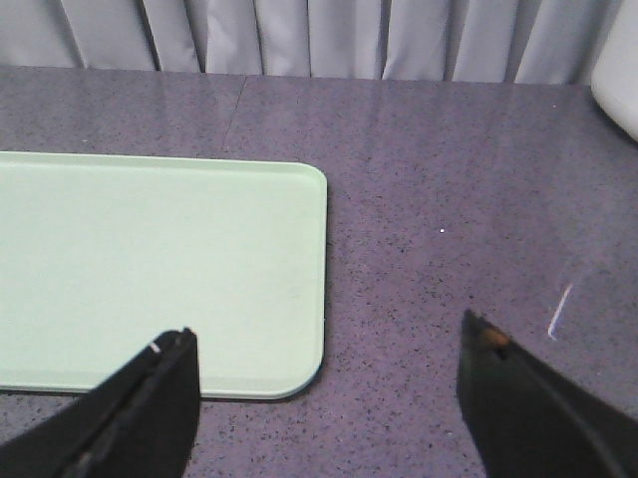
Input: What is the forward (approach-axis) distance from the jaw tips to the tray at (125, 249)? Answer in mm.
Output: Around 285 millimetres.
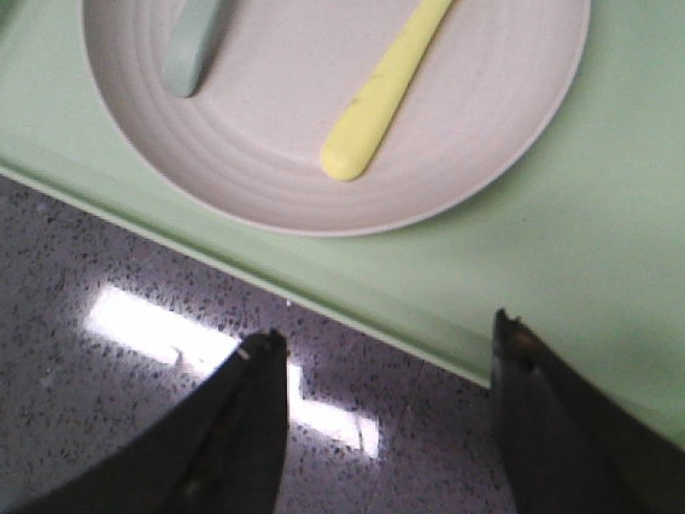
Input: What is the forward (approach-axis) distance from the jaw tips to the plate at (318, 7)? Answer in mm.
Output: Around 212 millimetres.
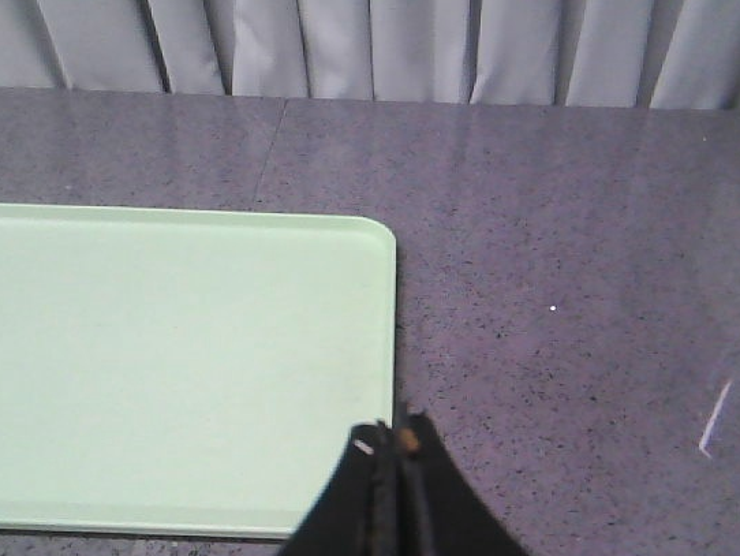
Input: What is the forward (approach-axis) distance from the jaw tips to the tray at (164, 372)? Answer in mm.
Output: Around 257 millimetres.
